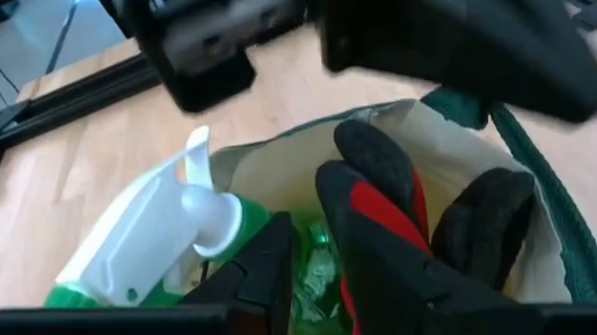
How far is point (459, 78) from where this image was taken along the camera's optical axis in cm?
11.1

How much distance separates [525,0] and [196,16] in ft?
0.302

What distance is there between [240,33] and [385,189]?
0.247 feet

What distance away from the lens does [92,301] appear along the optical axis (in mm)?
123

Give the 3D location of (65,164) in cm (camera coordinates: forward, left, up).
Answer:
(46.5, 30.1, 0.4)

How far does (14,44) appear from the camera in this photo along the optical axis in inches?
126.69

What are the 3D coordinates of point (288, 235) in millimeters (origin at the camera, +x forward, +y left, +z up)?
(88, 3, -16)

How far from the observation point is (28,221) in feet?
1.360

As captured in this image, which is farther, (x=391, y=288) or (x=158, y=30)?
(x=158, y=30)

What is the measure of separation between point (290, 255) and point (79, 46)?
331.2cm

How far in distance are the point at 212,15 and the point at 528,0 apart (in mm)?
88

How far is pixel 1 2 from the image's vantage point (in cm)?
70.2

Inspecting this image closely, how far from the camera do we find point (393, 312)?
0.071m

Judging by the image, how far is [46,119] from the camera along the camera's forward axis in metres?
0.519

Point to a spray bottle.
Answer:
(153, 240)

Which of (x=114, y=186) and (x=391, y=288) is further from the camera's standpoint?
(x=114, y=186)

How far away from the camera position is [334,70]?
0.443 feet

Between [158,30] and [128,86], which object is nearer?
[158,30]
